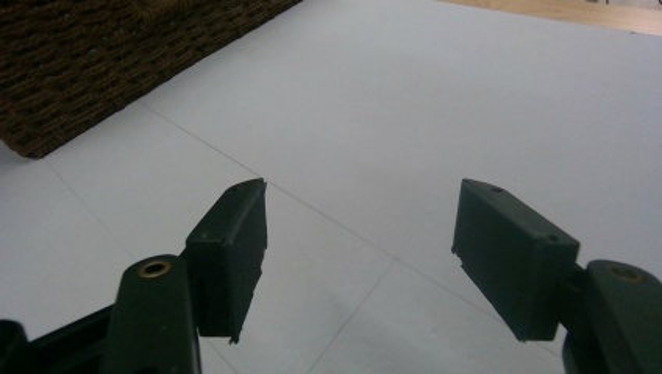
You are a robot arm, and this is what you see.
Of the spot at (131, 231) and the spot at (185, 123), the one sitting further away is the spot at (185, 123).
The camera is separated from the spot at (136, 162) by 26.5 cm.
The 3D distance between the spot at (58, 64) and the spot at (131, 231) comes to 16.2 cm.
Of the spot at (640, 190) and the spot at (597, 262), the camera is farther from the spot at (640, 190).
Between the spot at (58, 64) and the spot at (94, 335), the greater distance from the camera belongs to the spot at (58, 64).
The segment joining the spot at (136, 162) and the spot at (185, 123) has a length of 5.1 cm.
